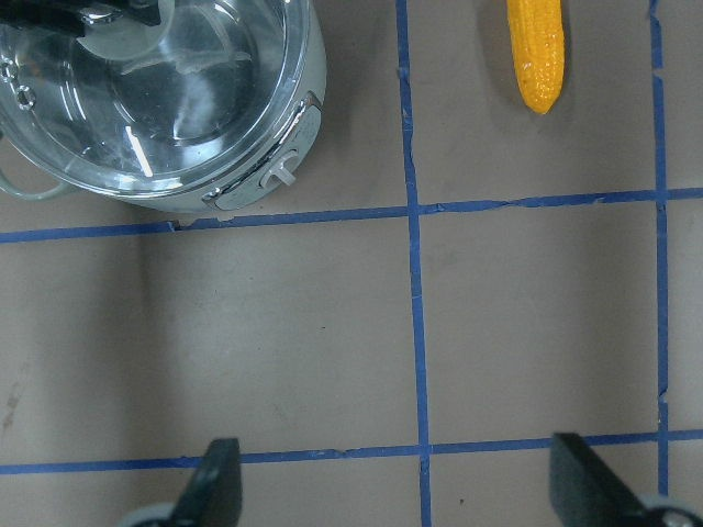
How far back from the lens is point (188, 217)? Reply in plain English. Answer: Close to 0.50 m.
How far back from the lens is point (33, 423)? Reply in plain English. Answer: Close to 0.52 m.
How far back from the lens is point (564, 422)? Reply in plain English. Answer: Close to 0.50 m.
How far back from the lens is point (529, 485)? Reply in plain English. Answer: Close to 0.51 m.
How far back from the lens is point (37, 306)? Reply in plain English. Answer: Close to 0.51 m.
